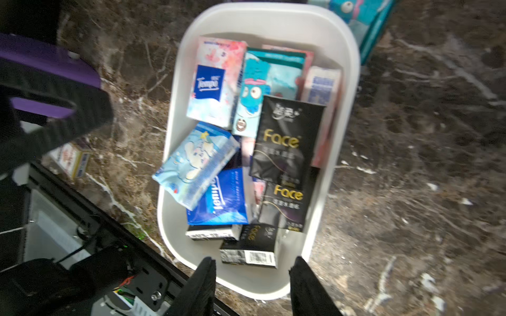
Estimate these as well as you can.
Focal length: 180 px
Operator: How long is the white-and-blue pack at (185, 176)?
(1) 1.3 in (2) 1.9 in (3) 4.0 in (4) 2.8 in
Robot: (4) 2.8 in
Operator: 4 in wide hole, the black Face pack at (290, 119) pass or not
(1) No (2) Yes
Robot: (2) Yes
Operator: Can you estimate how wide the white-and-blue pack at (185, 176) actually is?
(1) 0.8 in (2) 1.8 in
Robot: (2) 1.8 in
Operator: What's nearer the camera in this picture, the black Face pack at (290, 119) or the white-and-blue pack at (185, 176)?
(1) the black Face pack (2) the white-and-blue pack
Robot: (1) the black Face pack
